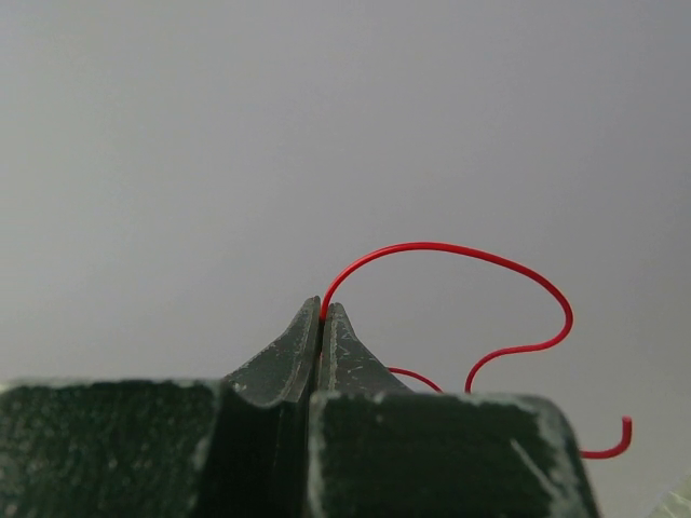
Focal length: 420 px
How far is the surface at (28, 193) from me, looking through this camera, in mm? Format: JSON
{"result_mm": 456}
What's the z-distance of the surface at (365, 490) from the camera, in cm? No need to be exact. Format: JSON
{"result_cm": 3}
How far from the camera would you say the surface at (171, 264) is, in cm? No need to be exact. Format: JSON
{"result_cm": 50}
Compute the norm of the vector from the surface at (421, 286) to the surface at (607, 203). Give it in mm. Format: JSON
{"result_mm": 260}
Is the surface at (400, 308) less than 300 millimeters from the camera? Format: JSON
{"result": false}
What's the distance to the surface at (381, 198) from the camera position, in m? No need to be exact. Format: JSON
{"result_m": 0.51}
